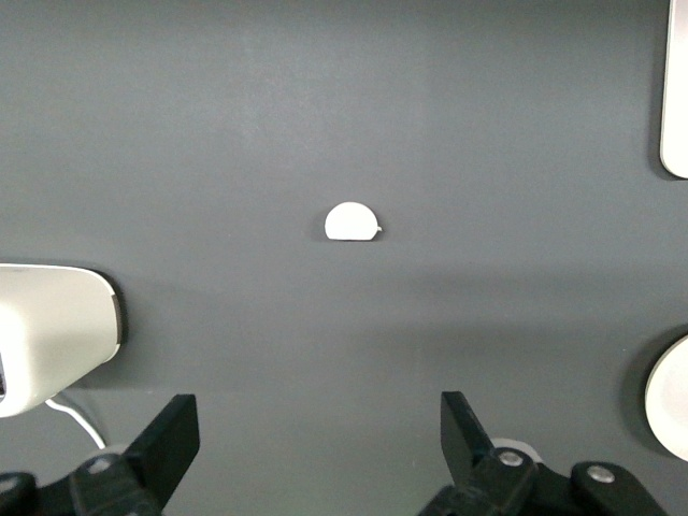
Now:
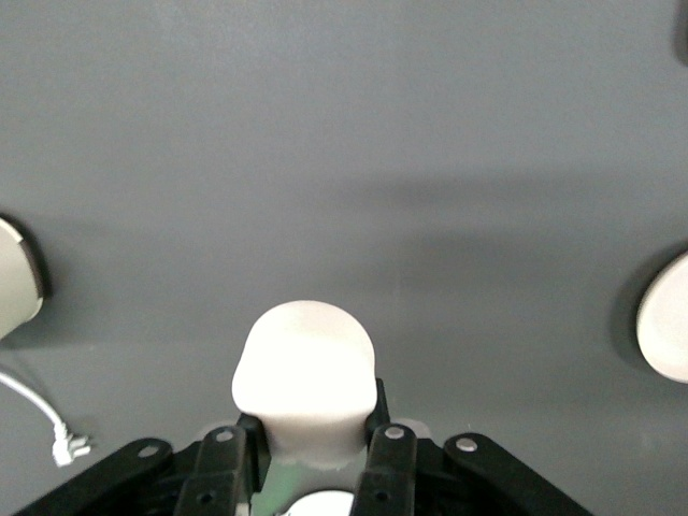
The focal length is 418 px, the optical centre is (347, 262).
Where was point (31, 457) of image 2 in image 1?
hidden
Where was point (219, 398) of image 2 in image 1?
[254, 449]
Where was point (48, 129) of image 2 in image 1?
[149, 210]
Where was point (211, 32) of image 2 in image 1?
[280, 144]
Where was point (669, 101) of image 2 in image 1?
[650, 205]
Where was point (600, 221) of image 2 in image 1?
[601, 303]
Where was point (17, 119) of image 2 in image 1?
[128, 202]
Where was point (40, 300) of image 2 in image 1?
[118, 345]
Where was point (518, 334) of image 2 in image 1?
[532, 405]
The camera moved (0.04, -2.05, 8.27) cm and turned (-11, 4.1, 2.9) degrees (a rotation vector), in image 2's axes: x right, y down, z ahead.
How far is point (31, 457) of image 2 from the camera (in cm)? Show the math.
In image 1: hidden, so can't triangulate
Depth by eye ≈ 58.9 cm
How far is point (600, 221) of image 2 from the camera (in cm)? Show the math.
In image 1: (601, 303)
Lens distortion: small
With the camera's turn undone = (601, 303) rotated by (11, -4.1, -2.9) degrees = (562, 211)
Shift in x = 562 - 600 = -38 px
Pixels from centre = 562 - 347 = 215 px
Depth = (focal length * move right - pixels from centre * move ahead) / shift = (418 * 0.04 - 215 * 8.27) / (-38) = (16.72 - 1778.05) / (-38) = -1761.33 / (-38) = 46.4 cm
